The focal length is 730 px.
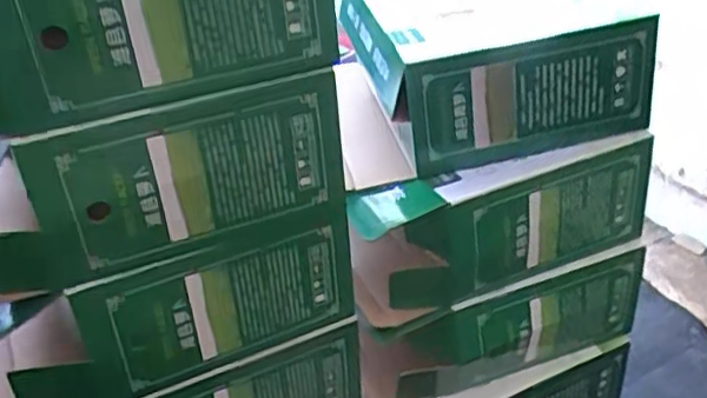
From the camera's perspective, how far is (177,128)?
1.942ft

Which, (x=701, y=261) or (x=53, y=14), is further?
(x=701, y=261)

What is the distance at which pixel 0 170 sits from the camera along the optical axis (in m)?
0.568

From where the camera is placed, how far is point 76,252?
0.574 m

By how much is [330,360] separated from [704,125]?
94.4cm

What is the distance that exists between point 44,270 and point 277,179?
8.16 inches

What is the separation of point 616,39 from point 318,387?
0.489 metres

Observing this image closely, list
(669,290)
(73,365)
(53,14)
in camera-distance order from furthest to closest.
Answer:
(669,290) → (73,365) → (53,14)

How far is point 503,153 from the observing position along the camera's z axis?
2.675ft

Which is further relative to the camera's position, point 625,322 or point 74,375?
point 625,322

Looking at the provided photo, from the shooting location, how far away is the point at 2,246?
1.855 feet

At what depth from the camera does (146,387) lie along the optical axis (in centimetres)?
69.1

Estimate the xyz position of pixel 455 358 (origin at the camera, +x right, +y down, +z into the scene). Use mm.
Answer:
(118, 184, 846)

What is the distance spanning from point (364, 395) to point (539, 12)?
82.0cm

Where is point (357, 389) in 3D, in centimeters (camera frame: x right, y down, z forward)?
(0.5, 21.7, 83.6)

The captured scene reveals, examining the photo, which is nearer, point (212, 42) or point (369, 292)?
point (212, 42)

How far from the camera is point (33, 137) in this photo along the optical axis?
0.550 m

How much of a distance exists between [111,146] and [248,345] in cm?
25.8

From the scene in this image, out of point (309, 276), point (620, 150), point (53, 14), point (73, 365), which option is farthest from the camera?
point (620, 150)

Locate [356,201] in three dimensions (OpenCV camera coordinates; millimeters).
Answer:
(3, 3, 804)

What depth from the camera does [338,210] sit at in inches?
27.51

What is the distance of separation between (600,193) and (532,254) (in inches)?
4.21

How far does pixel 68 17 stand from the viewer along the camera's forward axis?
1.671ft
